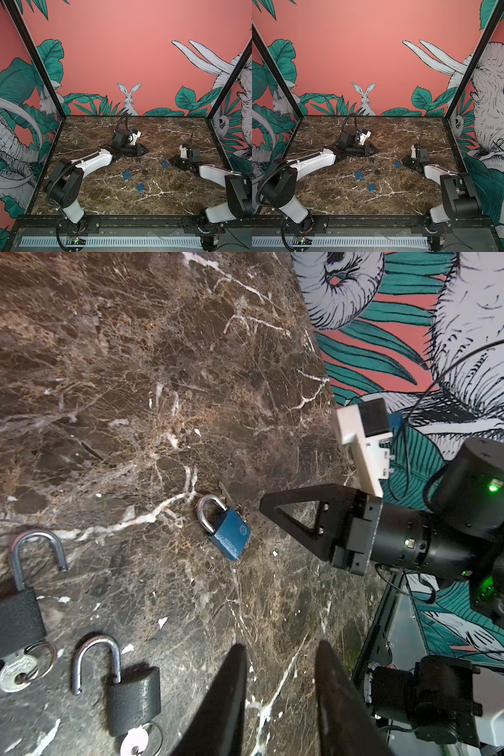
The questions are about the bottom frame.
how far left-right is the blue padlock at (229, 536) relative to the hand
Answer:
left by 4.3 centimetres
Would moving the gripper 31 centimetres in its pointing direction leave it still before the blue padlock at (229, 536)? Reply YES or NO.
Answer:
NO
